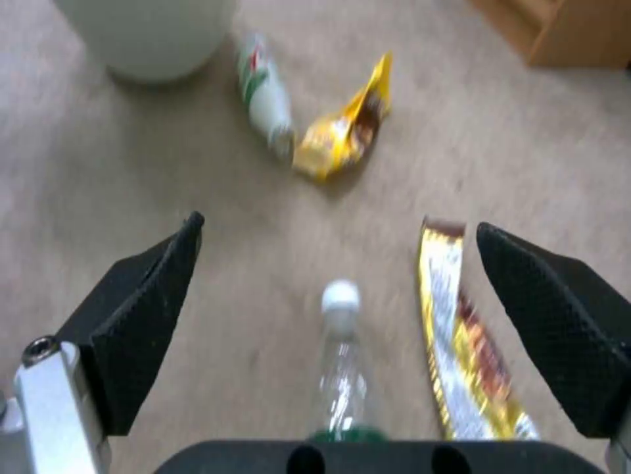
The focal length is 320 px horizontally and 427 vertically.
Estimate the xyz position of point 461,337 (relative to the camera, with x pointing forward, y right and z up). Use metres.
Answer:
(0.245, 0.112, -0.056)

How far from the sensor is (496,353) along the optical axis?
24.3 cm

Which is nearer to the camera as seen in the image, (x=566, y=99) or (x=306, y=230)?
(x=306, y=230)

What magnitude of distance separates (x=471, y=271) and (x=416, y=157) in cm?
12.6

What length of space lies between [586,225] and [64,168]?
54.5cm

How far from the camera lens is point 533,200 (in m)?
0.375

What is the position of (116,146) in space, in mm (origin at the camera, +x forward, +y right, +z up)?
(302, -188, 66)

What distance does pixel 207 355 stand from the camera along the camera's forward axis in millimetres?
217

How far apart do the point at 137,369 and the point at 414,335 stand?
0.213 m

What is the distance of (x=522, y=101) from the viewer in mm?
502

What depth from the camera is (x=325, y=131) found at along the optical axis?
0.335 m

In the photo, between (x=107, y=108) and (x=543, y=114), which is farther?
(x=543, y=114)

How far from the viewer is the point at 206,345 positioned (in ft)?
0.723

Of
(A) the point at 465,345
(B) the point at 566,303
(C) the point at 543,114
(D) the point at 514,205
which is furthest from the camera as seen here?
(C) the point at 543,114

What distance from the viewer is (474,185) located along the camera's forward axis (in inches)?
14.53

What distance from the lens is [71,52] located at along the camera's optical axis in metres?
0.374

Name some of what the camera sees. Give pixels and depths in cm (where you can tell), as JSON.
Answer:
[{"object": "clear bottle", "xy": [342, 368]}, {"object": "long wrapper", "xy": [467, 349], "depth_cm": 24.0}, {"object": "small white bottle", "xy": [263, 93], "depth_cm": 35.1}, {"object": "yellow snack wrapper", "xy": [345, 128], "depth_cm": 34.9}]

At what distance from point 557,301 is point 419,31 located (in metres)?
0.577
